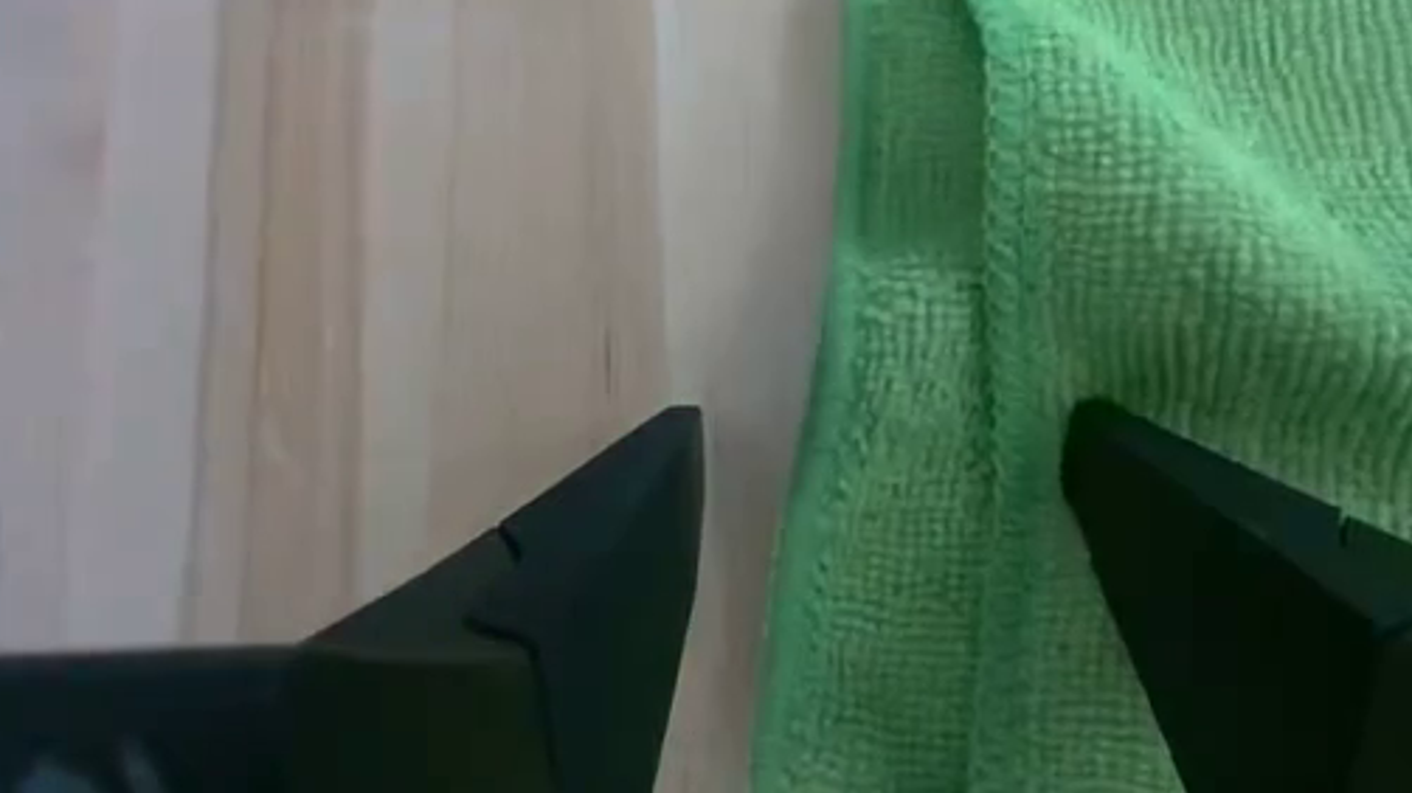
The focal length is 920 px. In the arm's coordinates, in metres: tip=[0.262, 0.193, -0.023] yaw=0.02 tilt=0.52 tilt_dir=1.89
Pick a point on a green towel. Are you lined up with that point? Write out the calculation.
Green towel: at (1286, 164)
Spot straight below the gripper: (916, 448)
Offset right in the image ≈ 0.042 m
Offset up in the image ≈ 0.032 m
Image right, in the arm's axes = (cos(yaw), sin(yaw)) = (cos(0.02), sin(0.02)) = (1.000, 0.020)
Image up, in the arm's axes = (-sin(yaw), cos(yaw)) = (-0.020, 1.000)
Move = offset right × image right + offset up × image up = 0.042 × (1.000, 0.020) + 0.032 × (-0.020, 1.000) = (0.041, 0.033) m
Target = tip + move = (0.262, 0.193) + (0.041, 0.033) = (0.303, 0.226) m
Length of the move = √(0.041² + 0.033²) = 0.053 m
Lined up (within 0.02 m)? 0.053 ≥ 0.02, so no
